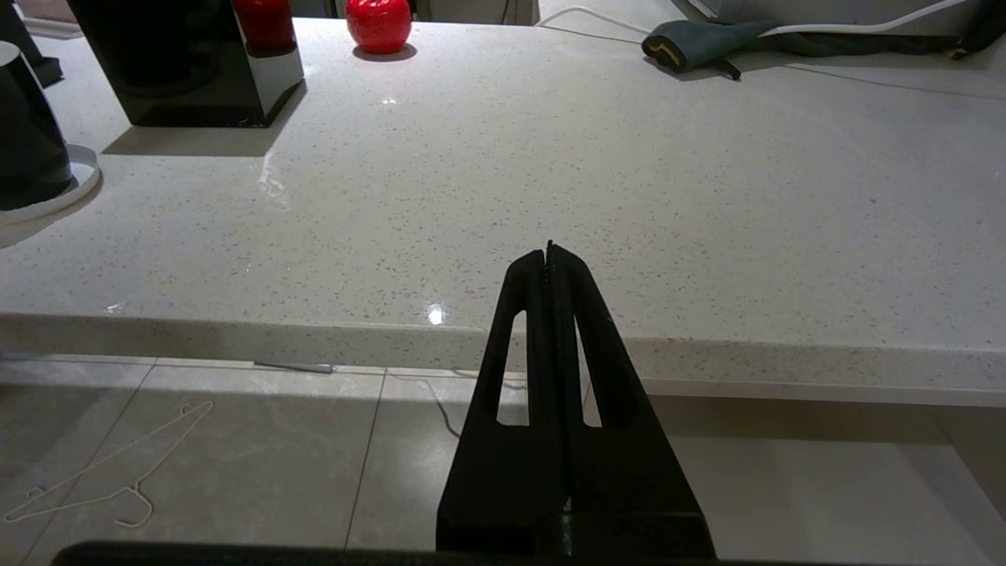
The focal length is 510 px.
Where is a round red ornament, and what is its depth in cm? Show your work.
Position in the image: (379, 22)
Opposite edges: (348, 27), (411, 27)
Size in pixels = 411 - 348 = 63 px
Real size ≈ 7.3 cm
Distance from the camera = focal length * real size / size in pixels = 510 * 7.3 / 63 = 59.1 cm
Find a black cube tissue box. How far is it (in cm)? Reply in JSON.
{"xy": [189, 64], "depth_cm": 43.8}
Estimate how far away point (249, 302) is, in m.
0.306
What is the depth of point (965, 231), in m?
0.403
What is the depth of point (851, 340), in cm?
31.3
